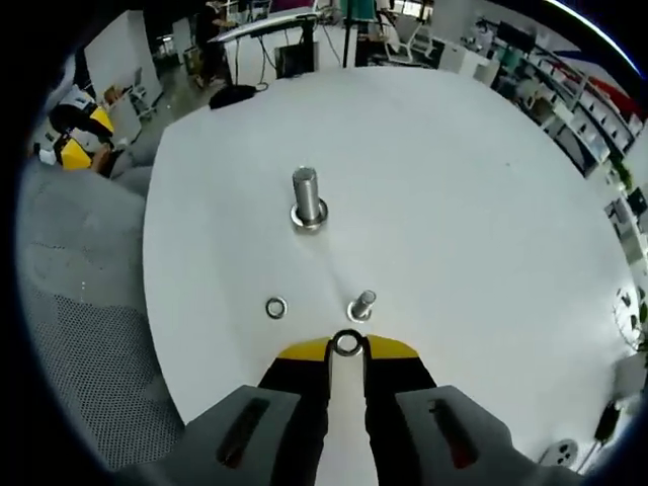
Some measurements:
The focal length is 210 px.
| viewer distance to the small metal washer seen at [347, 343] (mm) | 125 |
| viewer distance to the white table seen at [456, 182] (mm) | 253 |
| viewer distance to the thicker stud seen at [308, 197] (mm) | 172 |
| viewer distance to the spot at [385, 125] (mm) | 307 |
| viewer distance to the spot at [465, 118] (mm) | 357 |
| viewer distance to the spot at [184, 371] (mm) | 138 |
